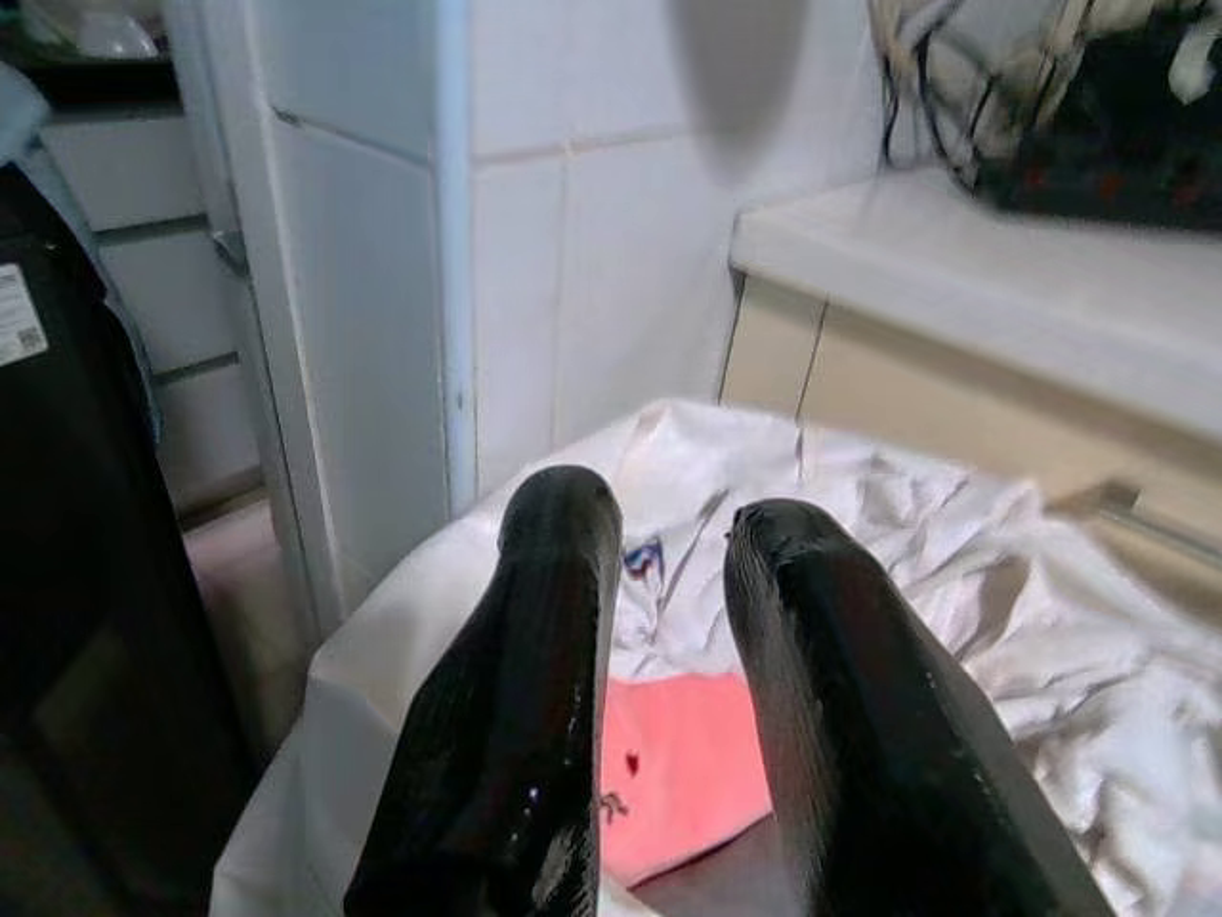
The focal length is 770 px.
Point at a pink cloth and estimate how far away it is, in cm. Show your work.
Location: (676, 767)
Edge pixels: (673, 677), (690, 860)
Apparent span = sqrt((690 - 673)^2 + (860 - 677)^2) = 184 px
Physical span ≈ 8.0 cm
Depth = focal length * physical span / apparent span = 770 * 8.0 / 184 = 33.5 cm
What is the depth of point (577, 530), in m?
0.083
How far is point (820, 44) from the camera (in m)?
0.453
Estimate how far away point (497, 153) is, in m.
0.311
